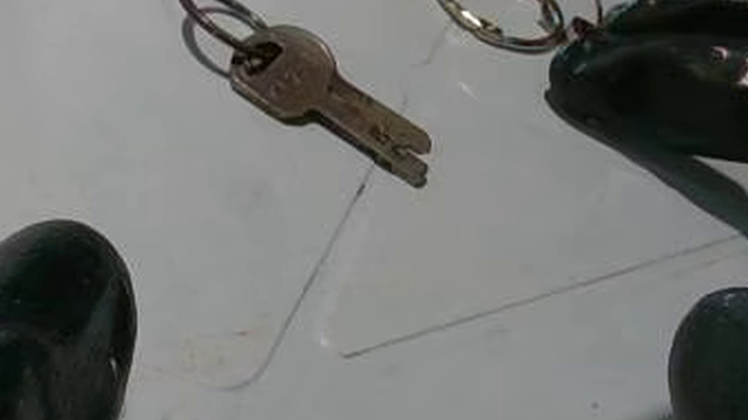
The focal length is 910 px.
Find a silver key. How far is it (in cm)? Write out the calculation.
Pixel: (286, 76)
Edge pixels: (242, 49), (430, 143)
Span in the image = √((430 - 242)² + (143 - 49)²) = 210 px
Actual span ≈ 4.7 cm
Distance from the camera = focal length × actual span / span in the image = 910 × 4.7 / 210 = 20.4 cm
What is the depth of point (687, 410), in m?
0.103
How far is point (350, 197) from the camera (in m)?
0.188
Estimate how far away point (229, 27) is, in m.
0.212
